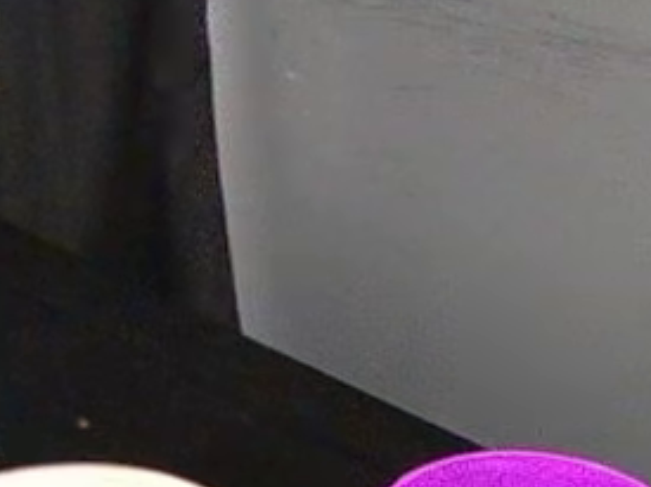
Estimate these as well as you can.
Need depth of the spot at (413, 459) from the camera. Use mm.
446 millimeters

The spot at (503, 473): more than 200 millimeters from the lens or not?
no

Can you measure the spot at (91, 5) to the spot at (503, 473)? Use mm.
794 millimeters

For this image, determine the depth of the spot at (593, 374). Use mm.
761 millimeters

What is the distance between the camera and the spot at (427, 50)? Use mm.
781 millimeters

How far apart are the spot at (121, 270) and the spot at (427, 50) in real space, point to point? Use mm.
369 millimeters

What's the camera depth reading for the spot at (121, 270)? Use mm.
933 millimeters

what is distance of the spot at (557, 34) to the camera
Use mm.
696 millimeters

